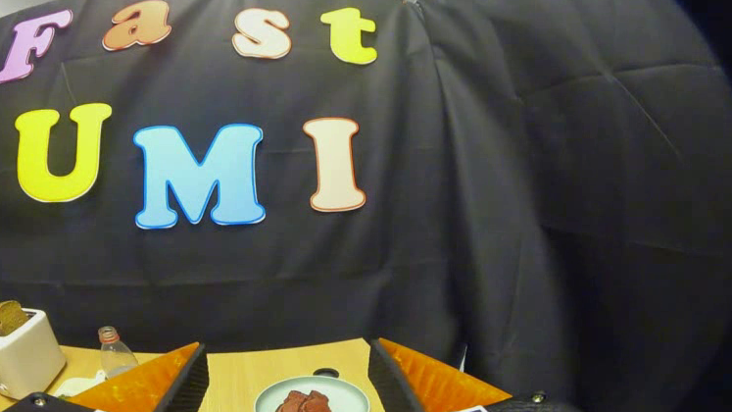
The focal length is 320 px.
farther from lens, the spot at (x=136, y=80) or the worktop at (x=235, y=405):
spot at (x=136, y=80)
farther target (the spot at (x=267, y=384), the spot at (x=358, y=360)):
spot at (x=358, y=360)
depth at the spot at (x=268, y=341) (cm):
82.2
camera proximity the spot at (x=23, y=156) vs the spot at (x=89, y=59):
spot at (x=23, y=156)
